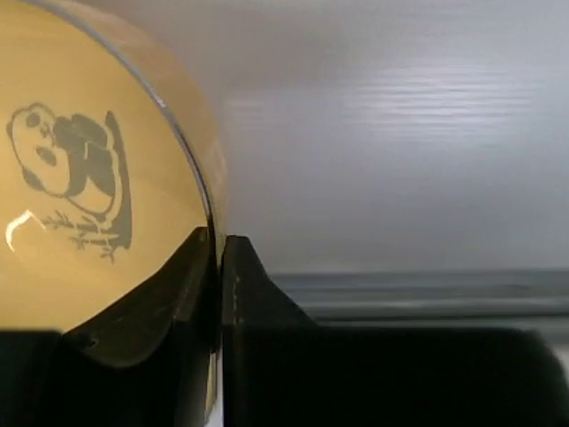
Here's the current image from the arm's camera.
What's the range from the camera to the surface at (x=164, y=138) (centimetres)? Answer in a sentence.
=> In this image, the depth of the surface at (x=164, y=138) is roughly 16.1 centimetres.
Is it the surface at (x=381, y=263) or the surface at (x=123, y=353) that's farther from the camera? Answer in a sentence.
=> Of the two, the surface at (x=381, y=263) and the surface at (x=123, y=353), the farther is the surface at (x=381, y=263).
Need depth of the surface at (x=529, y=237) from the camera. Give it in centimetres. Answer in a sentence.
=> The estimated depth of the surface at (x=529, y=237) from the camera is 23.3 centimetres.
Find the distance between the surface at (x=333, y=57) and the camera. Give it in centimetres. Answer in a sentence.
=> The surface at (x=333, y=57) has a depth from the camera of 18.2 centimetres.
